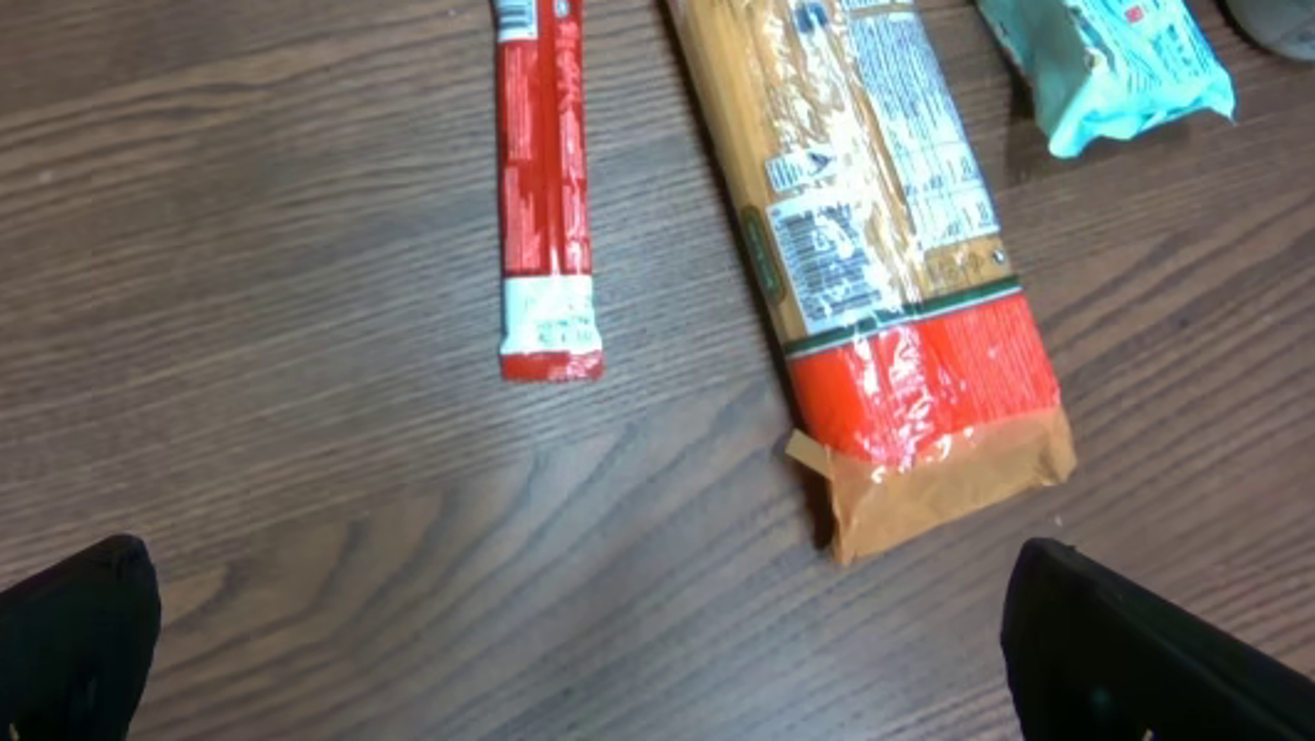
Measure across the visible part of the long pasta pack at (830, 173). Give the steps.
Actual size ~ 7.9 cm
Edges: (734, 206), (962, 130)
Apparent size = sqrt((962 - 734)**2 + (206 - 130)**2) = 240 px
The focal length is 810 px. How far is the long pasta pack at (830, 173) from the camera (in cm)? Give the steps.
Distance = focal length * actual size / apparent size = 810 * 7.9 / 240 = 26.7 cm
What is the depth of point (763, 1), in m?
0.266
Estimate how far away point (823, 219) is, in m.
0.259
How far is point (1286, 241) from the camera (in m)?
0.310
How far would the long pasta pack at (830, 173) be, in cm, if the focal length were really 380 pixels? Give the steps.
Distance = focal length * actual size / apparent size = 380 * 7.9 / 240 = 12.5 cm
